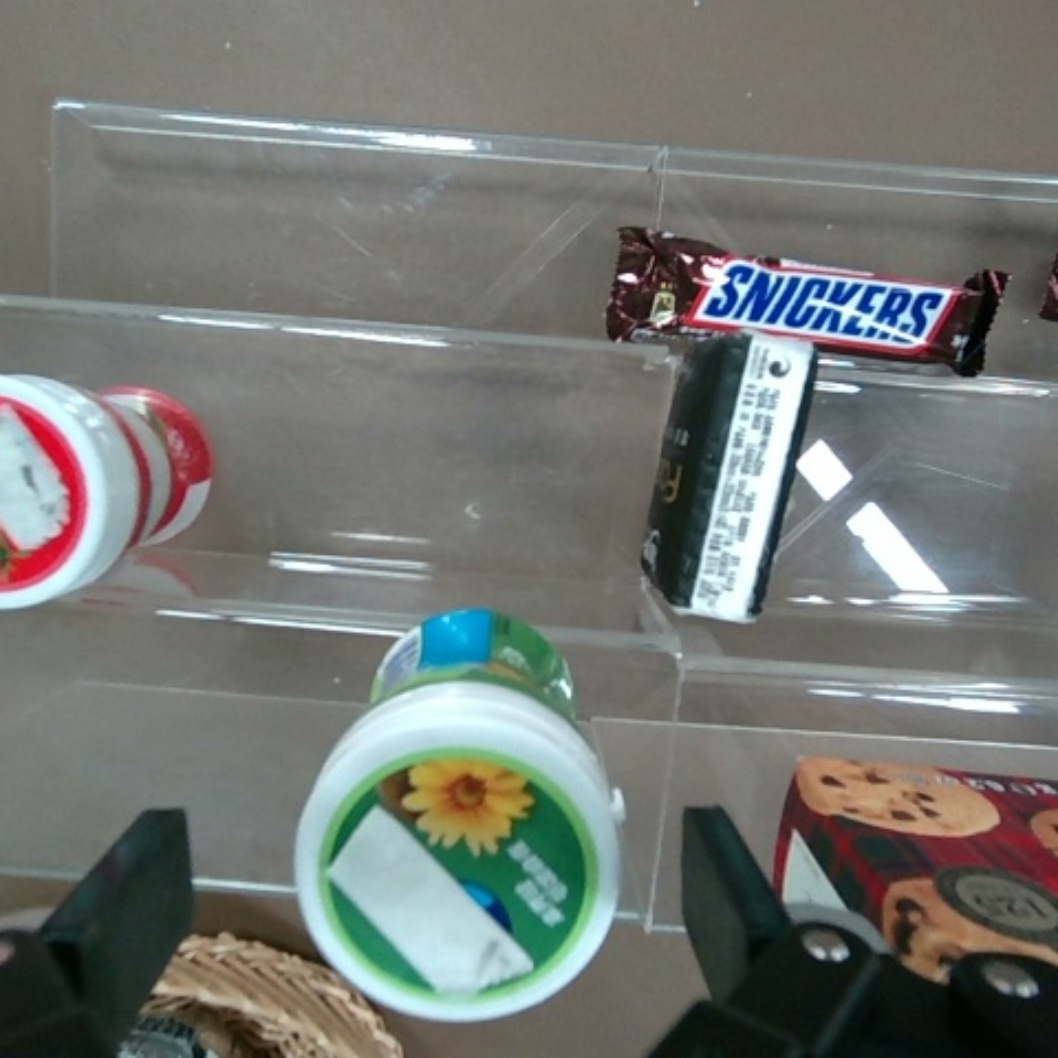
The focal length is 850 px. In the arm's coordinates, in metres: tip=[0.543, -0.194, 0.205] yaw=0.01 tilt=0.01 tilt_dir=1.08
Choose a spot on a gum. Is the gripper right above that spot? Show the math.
Gum: at (461, 871)
Going straight down, the gripper lands at: (439, 822)
Gap right in the image ~ 0.005 m
Gap up in the image ~ -0.001 m
Image right, in the arm's axes = (cos(yaw), sin(yaw)) = (cos(0.01), sin(0.01)) = (1.000, 0.010)
Image up, in the arm's axes = (-sin(yaw), cos(yaw)) = (-0.010, 1.000)
Move = gap right * image right + gap up * image up = 0.005 * (1.000, 0.010) + (-0.001) * (-0.010, 1.000) = (0.005, -0.001) m
New position = tip + move = (0.543, -0.194) + (0.005, -0.001) = (0.548, -0.195) m
Distance to move = sqrt(0.005**2 + (-0.001)**2) = 0.005 m
Lined up (within 0.02 m)? 0.005 < 0.02, so yes
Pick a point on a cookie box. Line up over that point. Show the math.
Cookie box: at (979, 871)
Going straight down, the gripper lands at: (439, 822)
Gap right in the image ~ 0.109 m
Gap up in the image ~ -0.021 m
Image right, in the arm's axes = (cos(yaw), sin(yaw)) = (cos(0.01), sin(0.01)) = (1.000, 0.010)
Image up, in the arm's axes = (-sin(yaw), cos(yaw)) = (-0.010, 1.000)
Move = gap right * image right + gap up * image up = 0.109 * (1.000, 0.010) + (-0.021) * (-0.010, 1.000) = (0.109, -0.020) m
New position = tip + move = (0.543, -0.194) + (0.109, -0.020) = (0.652, -0.214) m
Distance to move = sqrt(0.109**2 + (-0.020)**2) = 0.111 m
Lined up before moving (within 0.02 m)? 0.111 >= 0.02, so no
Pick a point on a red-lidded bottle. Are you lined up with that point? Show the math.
Red-lidded bottle: at (20, 486)
Going straight down, the gripper lands at: (439, 822)
Gap right in the image ~ -0.096 m
Gap up in the image ~ 0.060 m
Image right, in the arm's axes = (cos(yaw), sin(yaw)) = (cos(0.01), sin(0.01)) = (1.000, 0.010)
Image up, in the arm's axes = (-sin(yaw), cos(yaw)) = (-0.010, 1.000)
Move = gap right * image right + gap up * image up = -0.096 * (1.000, 0.010) + 0.060 * (-0.010, 1.000) = (-0.097, 0.059) m
New position = tip + move = (0.543, -0.194) + (-0.097, 0.059) = (0.446, -0.135) m
Distance to move = sqrt((-0.097)**2 + 0.059**2) = 0.114 m
Lined up (within 0.02 m)? 0.114 >= 0.02, so no
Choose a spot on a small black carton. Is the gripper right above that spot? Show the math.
Small black carton: at (735, 474)
Going straight down, the gripper lands at: (439, 822)
Gap right in the image ~ 0.074 m
Gap up in the image ~ 0.057 m
Image right, in the arm's axes = (cos(yaw), sin(yaw)) = (cos(0.01), sin(0.01)) = (1.000, 0.010)
Image up, in the arm's axes = (-sin(yaw), cos(yaw)) = (-0.010, 1.000)
Move = gap right * image right + gap up * image up = 0.074 * (1.000, 0.010) + 0.057 * (-0.010, 1.000) = (0.073, 0.058) m
New position = tip + move = (0.543, -0.194) + (0.073, 0.058) = (0.616, -0.136) m
Distance to move = sqrt(0.073**2 + 0.058**2) = 0.093 m
Lined up (within 0.02 m)? 0.093 >= 0.02, so no
